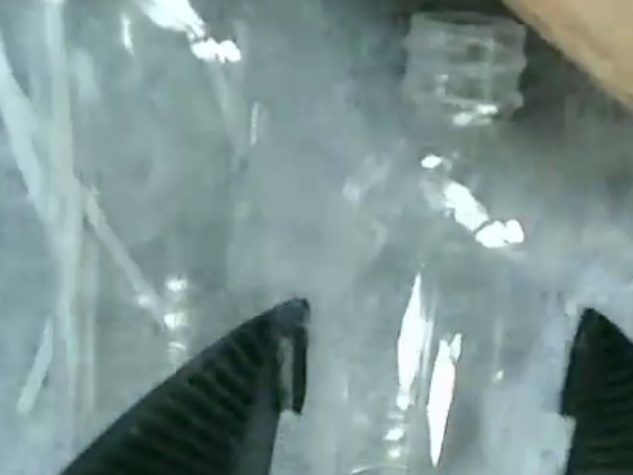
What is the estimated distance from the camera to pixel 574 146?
0.130 m

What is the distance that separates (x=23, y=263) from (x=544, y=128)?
112mm

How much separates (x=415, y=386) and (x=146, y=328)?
62 mm

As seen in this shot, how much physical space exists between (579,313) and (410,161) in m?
0.050

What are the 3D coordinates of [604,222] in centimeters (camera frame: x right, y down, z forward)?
(5.9, -0.3, 13.6)

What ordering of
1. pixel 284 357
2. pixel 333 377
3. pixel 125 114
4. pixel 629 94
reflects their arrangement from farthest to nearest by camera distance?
pixel 333 377, pixel 125 114, pixel 284 357, pixel 629 94

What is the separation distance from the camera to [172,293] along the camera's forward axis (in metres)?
0.153

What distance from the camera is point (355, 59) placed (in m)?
0.127

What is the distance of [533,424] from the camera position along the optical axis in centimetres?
15.9

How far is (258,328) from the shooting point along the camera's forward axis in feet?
0.379

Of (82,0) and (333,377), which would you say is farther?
(333,377)

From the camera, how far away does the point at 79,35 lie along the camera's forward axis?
0.130 metres

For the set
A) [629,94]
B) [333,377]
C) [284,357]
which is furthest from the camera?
[333,377]

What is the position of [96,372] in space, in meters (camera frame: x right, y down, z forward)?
(-0.050, 0.030, 0.162)

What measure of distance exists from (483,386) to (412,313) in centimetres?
2.5

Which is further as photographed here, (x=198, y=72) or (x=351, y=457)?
(x=351, y=457)

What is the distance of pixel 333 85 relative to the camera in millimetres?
130

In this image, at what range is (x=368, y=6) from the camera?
0.123 m

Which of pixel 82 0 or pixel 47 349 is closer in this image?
pixel 82 0

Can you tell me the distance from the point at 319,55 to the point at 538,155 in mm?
47

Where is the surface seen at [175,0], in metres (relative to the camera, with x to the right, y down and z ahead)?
(-0.026, -0.043, 0.126)

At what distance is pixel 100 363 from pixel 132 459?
2.94 inches

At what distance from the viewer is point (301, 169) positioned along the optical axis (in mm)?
138
